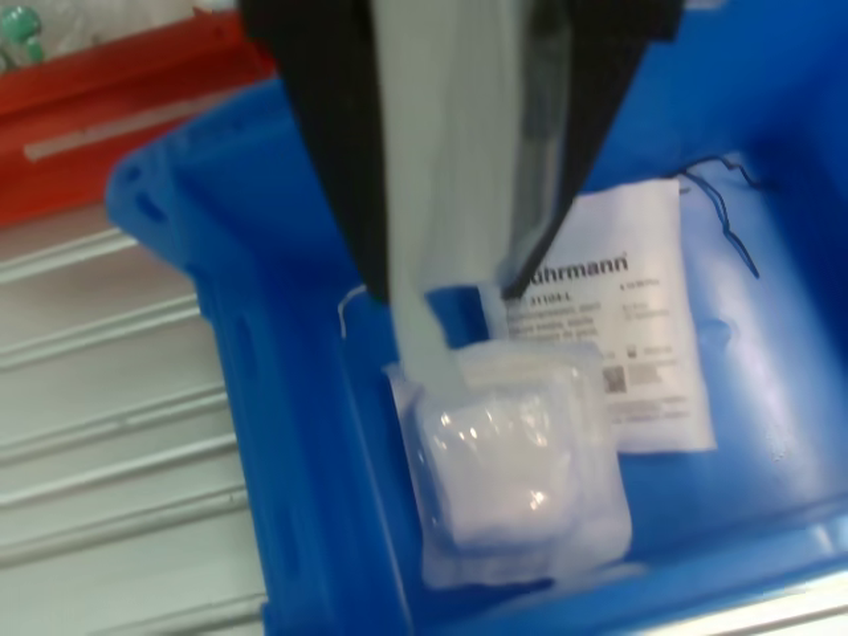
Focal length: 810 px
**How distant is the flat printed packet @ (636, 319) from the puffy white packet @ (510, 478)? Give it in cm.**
about 6.6 cm

